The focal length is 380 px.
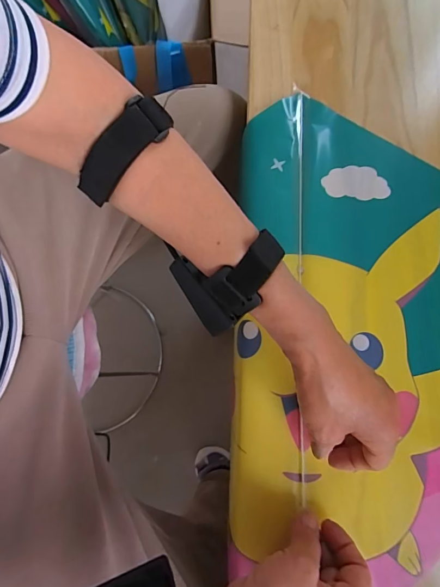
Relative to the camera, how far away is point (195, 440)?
862mm

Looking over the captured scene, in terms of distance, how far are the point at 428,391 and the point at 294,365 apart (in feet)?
0.599

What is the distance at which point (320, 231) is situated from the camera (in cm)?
40.1

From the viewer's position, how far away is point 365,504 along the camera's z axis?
35.0 cm

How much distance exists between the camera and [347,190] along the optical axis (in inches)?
16.17

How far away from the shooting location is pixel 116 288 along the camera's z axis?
0.927 meters

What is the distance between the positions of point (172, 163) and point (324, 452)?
26.5 cm

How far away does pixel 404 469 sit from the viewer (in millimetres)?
355

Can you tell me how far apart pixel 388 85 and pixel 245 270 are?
0.332 meters

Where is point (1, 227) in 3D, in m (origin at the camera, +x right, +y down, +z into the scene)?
(-0.218, -0.066, 0.384)

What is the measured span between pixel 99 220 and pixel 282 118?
0.230 m

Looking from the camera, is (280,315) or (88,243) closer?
(280,315)

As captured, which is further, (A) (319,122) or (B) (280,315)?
(A) (319,122)

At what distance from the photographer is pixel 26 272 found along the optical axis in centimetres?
38.8

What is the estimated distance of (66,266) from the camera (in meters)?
0.402

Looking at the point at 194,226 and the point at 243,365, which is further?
the point at 243,365

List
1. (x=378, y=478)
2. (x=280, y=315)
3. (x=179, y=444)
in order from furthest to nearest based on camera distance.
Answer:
(x=179, y=444) → (x=378, y=478) → (x=280, y=315)

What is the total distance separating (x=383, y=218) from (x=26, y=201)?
0.370m

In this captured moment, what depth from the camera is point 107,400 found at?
2.897ft

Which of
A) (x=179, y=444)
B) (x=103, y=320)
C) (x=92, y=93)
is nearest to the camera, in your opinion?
(x=92, y=93)

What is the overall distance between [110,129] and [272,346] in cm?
24.2

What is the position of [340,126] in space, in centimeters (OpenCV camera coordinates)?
(13.4, -18.6, 42.7)

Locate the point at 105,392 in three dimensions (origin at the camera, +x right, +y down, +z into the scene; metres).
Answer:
(-0.265, 0.228, 0.887)
